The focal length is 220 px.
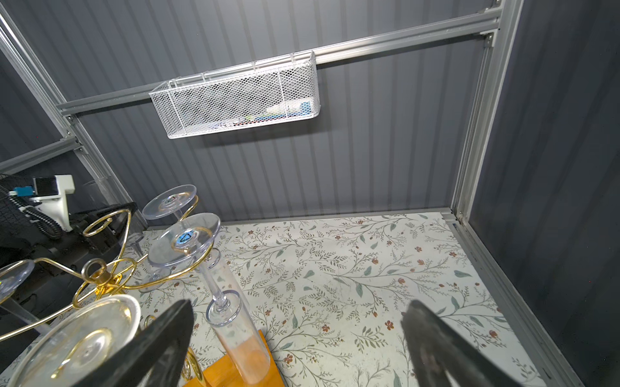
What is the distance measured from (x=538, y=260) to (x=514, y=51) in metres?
0.389

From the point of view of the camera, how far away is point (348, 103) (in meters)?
0.574

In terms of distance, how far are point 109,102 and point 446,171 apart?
1020 millimetres

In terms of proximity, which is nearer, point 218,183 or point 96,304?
point 96,304

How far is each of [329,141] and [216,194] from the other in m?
0.456

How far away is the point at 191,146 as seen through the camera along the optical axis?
0.713 meters

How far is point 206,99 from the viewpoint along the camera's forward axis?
0.517m

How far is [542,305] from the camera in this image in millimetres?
417

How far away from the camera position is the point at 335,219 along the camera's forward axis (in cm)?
72.1

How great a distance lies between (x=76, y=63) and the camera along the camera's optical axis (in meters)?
0.625

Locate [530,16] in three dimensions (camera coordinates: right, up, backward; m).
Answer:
(0.420, 0.291, -0.393)

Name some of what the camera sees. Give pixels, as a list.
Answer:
- hanging glass (235,334)

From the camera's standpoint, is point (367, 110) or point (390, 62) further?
point (367, 110)

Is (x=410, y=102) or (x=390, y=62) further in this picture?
(x=410, y=102)

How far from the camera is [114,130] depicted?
0.720m

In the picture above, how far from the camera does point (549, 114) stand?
36.9cm

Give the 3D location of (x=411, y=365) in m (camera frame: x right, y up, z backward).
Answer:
(0.197, -0.289, -0.378)

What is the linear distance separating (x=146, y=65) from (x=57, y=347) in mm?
667
